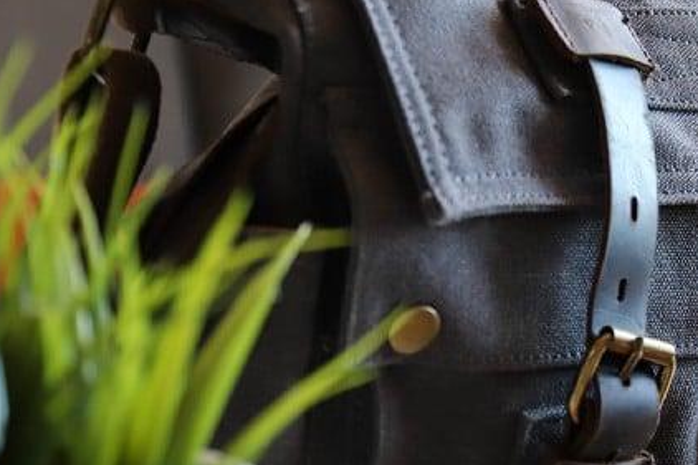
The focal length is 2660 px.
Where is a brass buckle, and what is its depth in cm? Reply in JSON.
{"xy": [629, 366], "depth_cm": 84.2}
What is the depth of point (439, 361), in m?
0.81
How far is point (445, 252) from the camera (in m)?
0.81
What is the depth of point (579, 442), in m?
0.83
